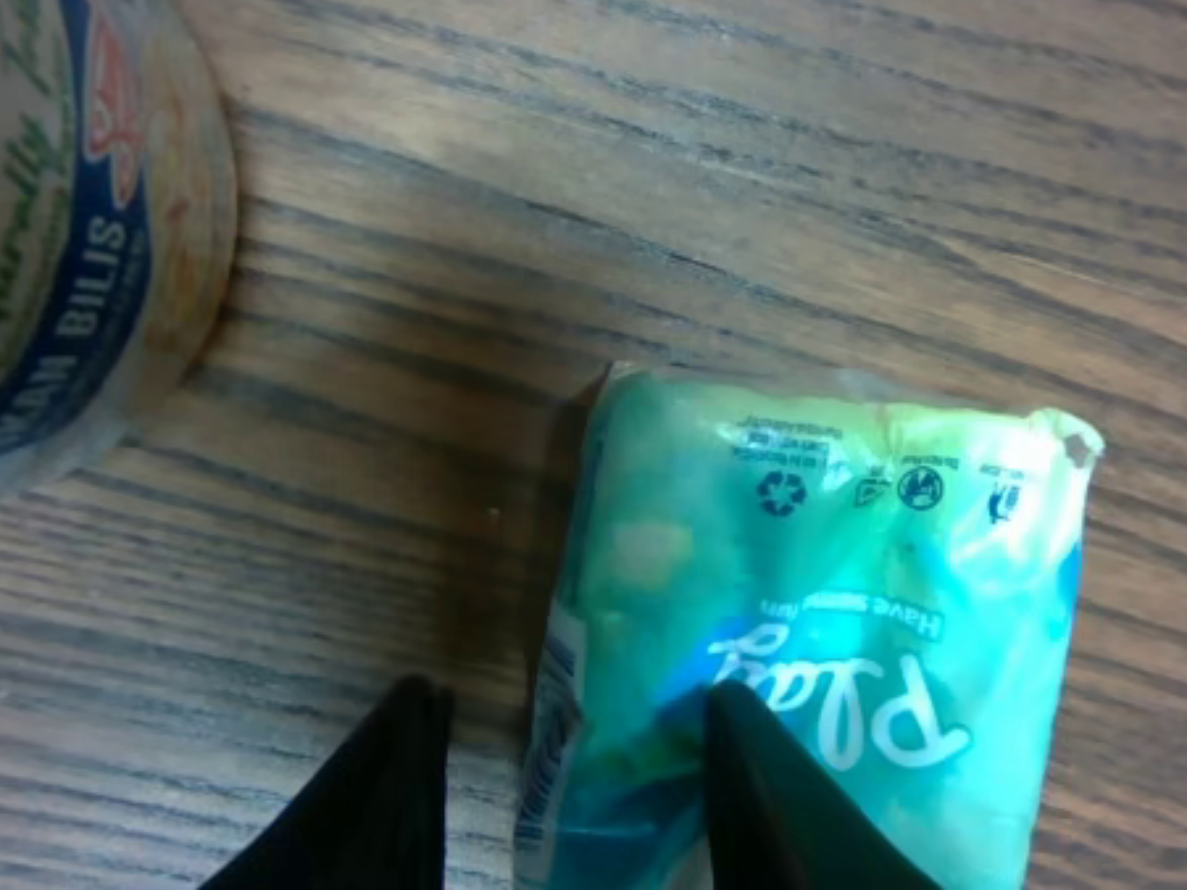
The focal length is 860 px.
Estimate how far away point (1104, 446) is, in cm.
11.3
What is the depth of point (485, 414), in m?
0.10
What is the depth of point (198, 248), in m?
0.08
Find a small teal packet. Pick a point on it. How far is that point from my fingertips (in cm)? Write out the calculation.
Where the fingertips would meet: at (598, 726), depth ≈ 9.5 cm
Small teal packet: at (827, 533), depth ≈ 8.9 cm
Forward = object depth - fingertip depth = 8.9 - 9.5 = -0.6 cm
Right of the fingertips ≈ 2.4 cm
Down from the fingertips ≈ -2.2 cm
Total distance = √(forward² + right² + down²) = √((-0.6)² + 2.4² + (-2.2)²) = 3.3 cm
